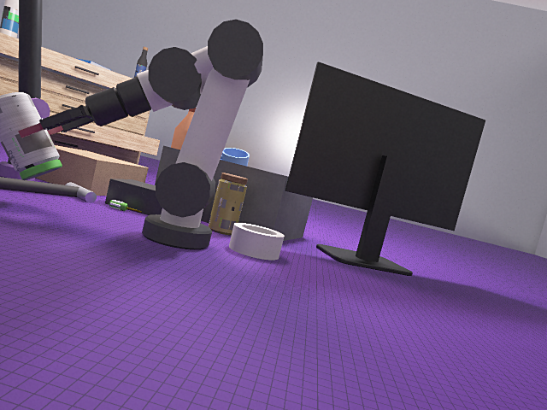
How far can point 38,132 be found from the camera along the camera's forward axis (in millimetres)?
719

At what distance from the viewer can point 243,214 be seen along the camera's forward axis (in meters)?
1.024

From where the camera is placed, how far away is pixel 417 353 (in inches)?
19.10

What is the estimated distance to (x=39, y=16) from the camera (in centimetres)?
94.6

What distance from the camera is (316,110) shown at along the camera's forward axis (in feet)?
3.185

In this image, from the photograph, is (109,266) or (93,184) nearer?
(109,266)

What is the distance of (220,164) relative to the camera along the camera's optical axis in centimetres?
105.2

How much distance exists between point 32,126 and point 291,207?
618 mm

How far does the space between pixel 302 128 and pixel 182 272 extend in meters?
0.524

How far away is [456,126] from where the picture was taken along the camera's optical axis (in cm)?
108.4

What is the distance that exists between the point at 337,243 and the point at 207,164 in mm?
674

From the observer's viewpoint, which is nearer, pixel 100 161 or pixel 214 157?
pixel 214 157

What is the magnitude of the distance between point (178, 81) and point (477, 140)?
827 mm

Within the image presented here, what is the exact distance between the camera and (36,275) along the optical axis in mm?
434

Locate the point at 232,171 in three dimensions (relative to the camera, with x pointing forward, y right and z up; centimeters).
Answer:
(103.9, -10.7, 8.7)

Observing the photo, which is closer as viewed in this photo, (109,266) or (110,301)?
(110,301)

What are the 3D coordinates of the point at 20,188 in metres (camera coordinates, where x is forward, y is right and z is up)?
(0.853, -0.537, 0.035)
